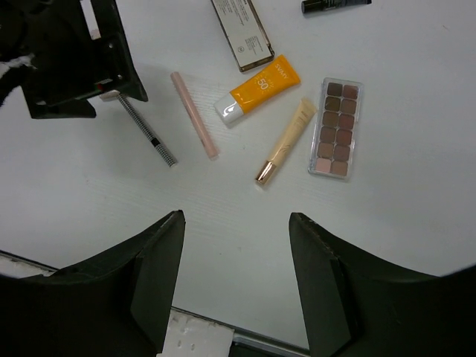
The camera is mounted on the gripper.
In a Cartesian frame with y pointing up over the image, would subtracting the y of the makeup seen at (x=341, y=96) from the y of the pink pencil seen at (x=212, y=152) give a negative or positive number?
negative
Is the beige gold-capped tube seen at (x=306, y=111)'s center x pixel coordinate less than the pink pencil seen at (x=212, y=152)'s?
no
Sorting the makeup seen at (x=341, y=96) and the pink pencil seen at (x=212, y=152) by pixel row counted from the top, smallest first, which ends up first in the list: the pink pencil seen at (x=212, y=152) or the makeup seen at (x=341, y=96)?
the makeup
